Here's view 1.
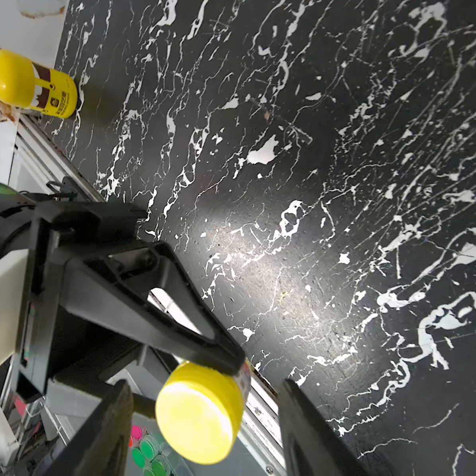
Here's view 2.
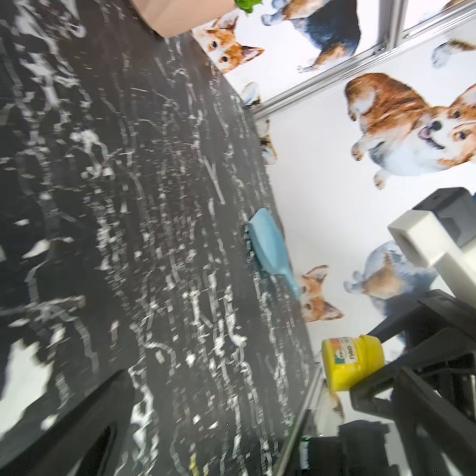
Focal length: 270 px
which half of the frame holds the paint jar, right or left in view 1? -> left
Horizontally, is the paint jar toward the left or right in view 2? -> right
